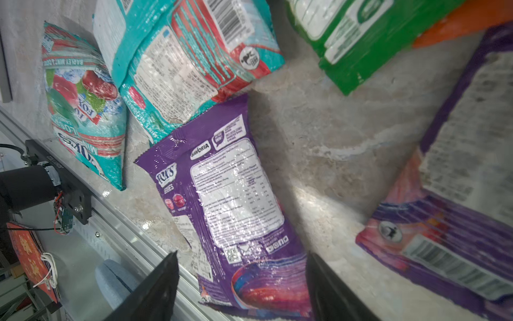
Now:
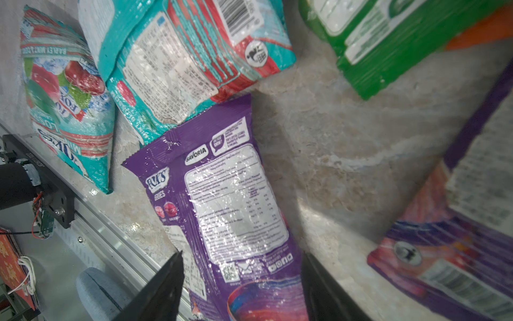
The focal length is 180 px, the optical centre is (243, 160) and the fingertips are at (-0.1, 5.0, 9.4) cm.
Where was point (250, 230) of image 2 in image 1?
[249, 215]
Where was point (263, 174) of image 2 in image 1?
[259, 165]
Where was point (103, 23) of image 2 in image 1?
[116, 36]
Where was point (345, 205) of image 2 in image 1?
[335, 191]
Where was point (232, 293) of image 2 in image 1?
[235, 273]
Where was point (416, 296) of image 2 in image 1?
[399, 270]
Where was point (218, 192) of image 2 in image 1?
[220, 183]
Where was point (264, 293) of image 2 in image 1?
[263, 272]
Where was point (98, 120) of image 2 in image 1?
[112, 123]
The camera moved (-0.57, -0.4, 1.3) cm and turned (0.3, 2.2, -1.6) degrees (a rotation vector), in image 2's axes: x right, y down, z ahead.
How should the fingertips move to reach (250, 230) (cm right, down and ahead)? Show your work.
Same point in image 1: (249, 215)
Lens distortion: small
With the camera's turn undone = (249, 215) rotated by (-0.3, -2.2, 1.6) degrees = (241, 216)
Parallax in y = 216 - 230 = -14 px
Pixels from centre = 216 - 160 = 56 px
Depth = (focal length * move down - pixels from centre * move ahead) / parallax = (180 * (-0.4) - 56 * 1.3) / (-14) = (-72 - 72.8) / (-14) = -144.8 / (-14) = 10.3 cm
Right of the camera ≈ 0.4 cm
Down from the camera ≈ 3.8 cm
Offset = (right, down, depth) - fingertips = (0.4, 3.8, 10.3) - (-0.1, 5.0, 9.4) = (0.5, -1.2, 0.9) cm
Is that point where the fingertips would close? maybe
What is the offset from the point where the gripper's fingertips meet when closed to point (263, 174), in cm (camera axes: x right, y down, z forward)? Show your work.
Same point in image 1: (259, 165)
Lens distortion: small
With the camera's turn undone = (259, 165) rotated by (-0.3, -2.2, 1.6) degrees = (252, 166)
Parallax in x = 252 - 263 = -11 px
Pixels from centre = 252 - 243 = 9 px
Depth = (focal length * move right - pixels from centre * move ahead) / parallax = (180 * (-0.57) - 9 * 1.3) / (-11) = (-102.6 - 11.7) / (-11) = -114.3 / (-11) = 10.4 cm
Right of the camera = (x - centre x) * depth / focal length = (263 - 243) * 10.4 / 180 = 1.2 cm
Down from the camera = (y - centre y) * depth / focal length = (174 - 160) * 10.4 / 180 = 0.8 cm
Offset = (right, down, depth) - fingertips = (1.2, 0.8, 10.4) - (-0.1, 5.0, 9.4) = (1.3, -4.2, 1.0) cm
Is that point where the fingertips would close? no
